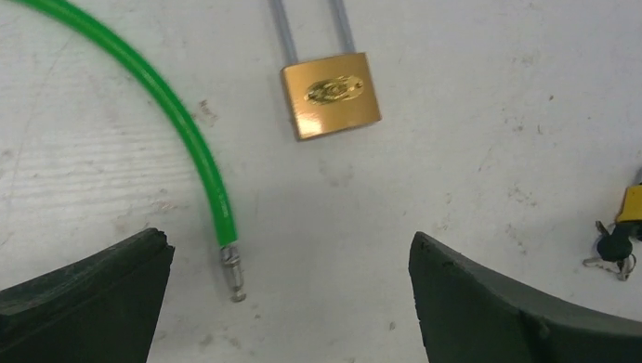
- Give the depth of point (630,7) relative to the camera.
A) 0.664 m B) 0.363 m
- B)
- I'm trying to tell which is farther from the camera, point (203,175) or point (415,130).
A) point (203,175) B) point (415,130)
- B)
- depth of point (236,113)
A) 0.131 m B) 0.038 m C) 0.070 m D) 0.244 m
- D)
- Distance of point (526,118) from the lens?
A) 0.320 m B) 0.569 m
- A)
